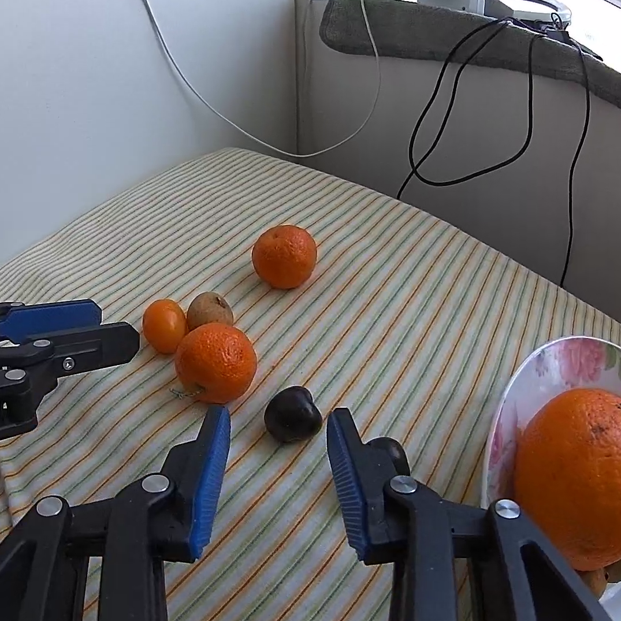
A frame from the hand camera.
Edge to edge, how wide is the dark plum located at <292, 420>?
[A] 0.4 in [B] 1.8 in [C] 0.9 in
[C] 0.9 in
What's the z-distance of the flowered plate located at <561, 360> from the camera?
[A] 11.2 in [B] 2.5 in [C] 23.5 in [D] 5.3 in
[D] 5.3 in
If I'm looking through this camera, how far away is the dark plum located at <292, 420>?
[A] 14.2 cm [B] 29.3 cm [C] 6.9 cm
[A] 14.2 cm
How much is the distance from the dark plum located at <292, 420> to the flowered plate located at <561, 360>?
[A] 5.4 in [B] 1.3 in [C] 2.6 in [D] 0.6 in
[A] 5.4 in
